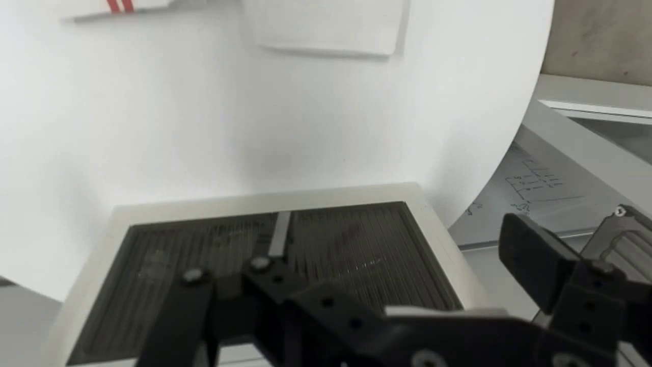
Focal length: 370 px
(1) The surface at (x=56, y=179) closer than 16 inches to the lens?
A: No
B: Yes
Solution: A: No
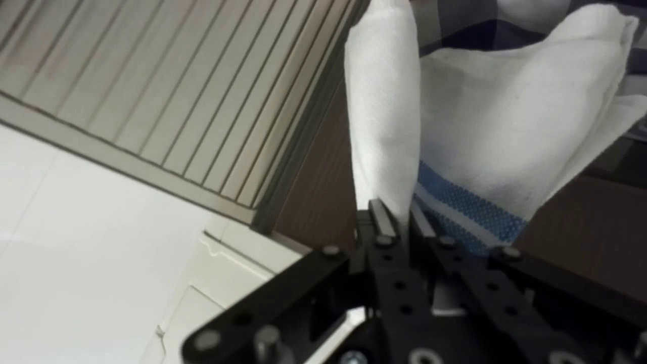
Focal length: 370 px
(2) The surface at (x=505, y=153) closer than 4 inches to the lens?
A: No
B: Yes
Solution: A: No
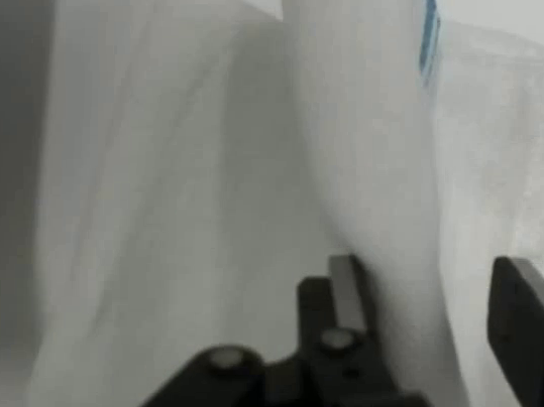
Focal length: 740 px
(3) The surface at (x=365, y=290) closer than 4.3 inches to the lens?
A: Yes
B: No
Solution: B: No
